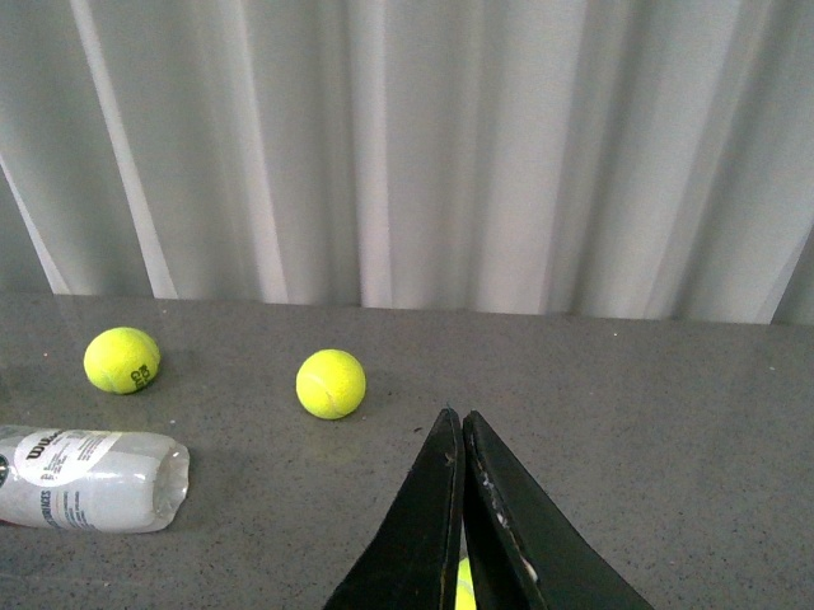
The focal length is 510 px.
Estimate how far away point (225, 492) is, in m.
0.422
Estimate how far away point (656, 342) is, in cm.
64.6
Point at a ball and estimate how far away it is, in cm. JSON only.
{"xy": [122, 356], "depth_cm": 50.9}
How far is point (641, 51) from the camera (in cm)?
54.2
